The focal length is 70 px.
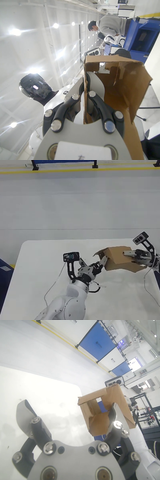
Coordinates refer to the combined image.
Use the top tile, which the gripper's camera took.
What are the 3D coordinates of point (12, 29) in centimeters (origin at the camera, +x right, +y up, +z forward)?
(-265.9, 194.7, 253.4)

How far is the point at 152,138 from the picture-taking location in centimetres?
62.9

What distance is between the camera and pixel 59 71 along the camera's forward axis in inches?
191.26

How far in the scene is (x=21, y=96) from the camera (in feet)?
11.336

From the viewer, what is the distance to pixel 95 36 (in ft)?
22.056

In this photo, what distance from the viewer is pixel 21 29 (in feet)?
8.995

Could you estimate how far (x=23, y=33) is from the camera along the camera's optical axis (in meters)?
2.868

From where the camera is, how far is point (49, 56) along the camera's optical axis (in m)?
4.065

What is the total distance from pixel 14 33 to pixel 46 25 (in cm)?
156.0

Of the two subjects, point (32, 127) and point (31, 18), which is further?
point (32, 127)

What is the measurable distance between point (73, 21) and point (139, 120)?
20.233 ft

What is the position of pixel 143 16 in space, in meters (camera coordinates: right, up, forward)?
(2.376, 2.366, 2.314)

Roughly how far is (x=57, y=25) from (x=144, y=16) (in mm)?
4060

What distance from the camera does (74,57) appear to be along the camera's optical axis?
5900 mm

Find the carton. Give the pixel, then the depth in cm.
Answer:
(128, 79), 13.8 cm

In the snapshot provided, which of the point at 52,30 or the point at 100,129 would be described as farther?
the point at 52,30

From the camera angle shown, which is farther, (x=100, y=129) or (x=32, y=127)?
(x=32, y=127)

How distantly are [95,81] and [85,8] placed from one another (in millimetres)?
7689
